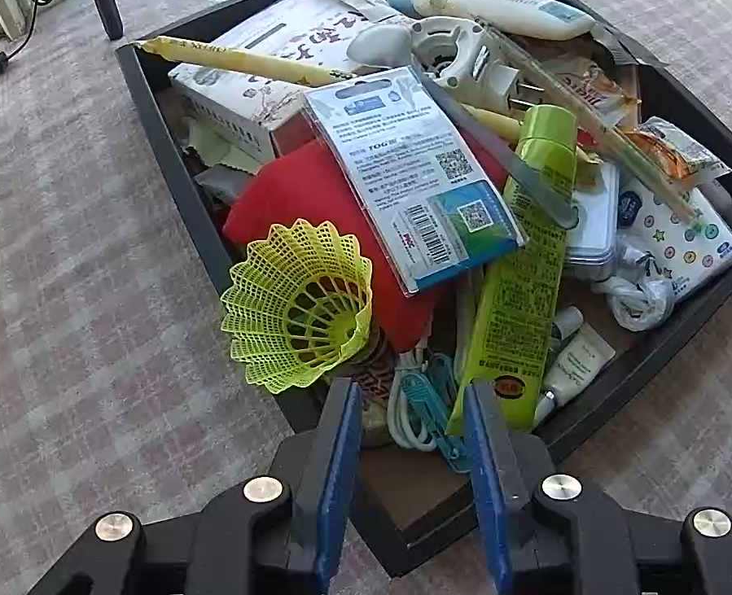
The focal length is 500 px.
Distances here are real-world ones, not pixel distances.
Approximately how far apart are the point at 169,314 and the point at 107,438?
0.075m

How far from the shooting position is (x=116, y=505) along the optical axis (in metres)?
0.213

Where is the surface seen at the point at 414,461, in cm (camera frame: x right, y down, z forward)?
(2.1, 7.6, 22.2)

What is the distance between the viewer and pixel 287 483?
3.20 inches

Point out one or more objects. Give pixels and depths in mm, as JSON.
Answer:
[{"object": "blue clothespin", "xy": [438, 414], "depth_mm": 202}, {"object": "yellow shuttlecock", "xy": [300, 317], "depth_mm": 201}, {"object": "green tube", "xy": [528, 280], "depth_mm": 207}, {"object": "black tray", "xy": [186, 207], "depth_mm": 226}]

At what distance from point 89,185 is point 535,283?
277mm

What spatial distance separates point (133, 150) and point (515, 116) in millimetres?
243

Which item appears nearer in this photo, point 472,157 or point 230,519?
point 230,519

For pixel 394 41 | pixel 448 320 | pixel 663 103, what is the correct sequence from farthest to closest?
1. pixel 663 103
2. pixel 394 41
3. pixel 448 320

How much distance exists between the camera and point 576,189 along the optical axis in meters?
0.234

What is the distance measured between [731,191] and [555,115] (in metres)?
0.170

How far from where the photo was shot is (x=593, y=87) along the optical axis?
242 millimetres

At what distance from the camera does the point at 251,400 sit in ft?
0.777

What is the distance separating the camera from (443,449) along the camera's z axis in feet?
0.681

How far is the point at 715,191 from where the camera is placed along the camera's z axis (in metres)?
0.264

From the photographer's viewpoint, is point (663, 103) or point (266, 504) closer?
point (266, 504)

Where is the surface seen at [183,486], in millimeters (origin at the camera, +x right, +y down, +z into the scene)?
(-89, 92, 219)

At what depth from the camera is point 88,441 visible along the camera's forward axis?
8.88 inches
